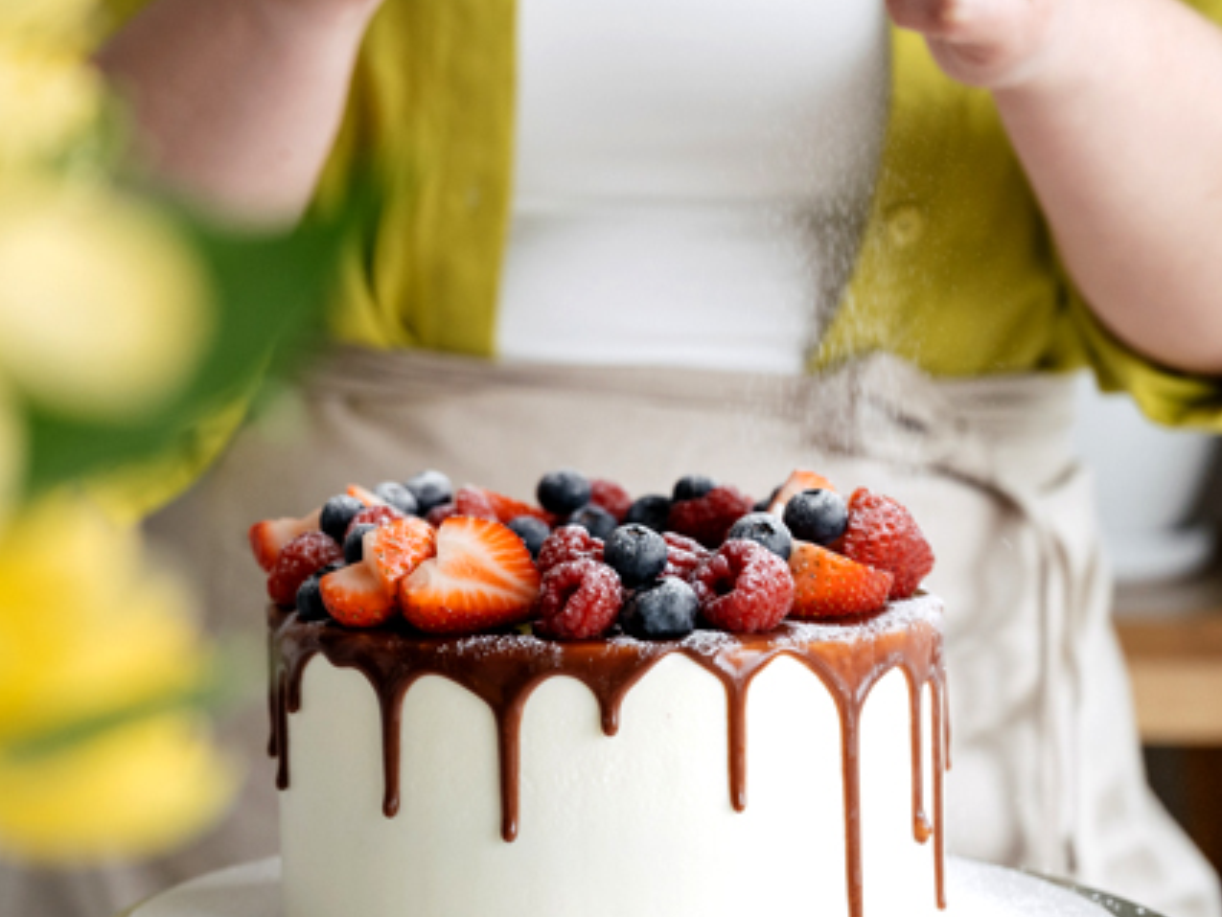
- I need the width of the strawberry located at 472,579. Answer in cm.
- Best guess: 3.1cm.
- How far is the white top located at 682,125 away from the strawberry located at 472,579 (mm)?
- It comes to 328mm.
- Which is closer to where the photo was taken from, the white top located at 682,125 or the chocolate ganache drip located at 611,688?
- The chocolate ganache drip, I think.
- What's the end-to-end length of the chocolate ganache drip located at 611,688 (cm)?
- Somewhere around 17.6cm.
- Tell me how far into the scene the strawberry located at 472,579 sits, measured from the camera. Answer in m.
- That's 0.757m.
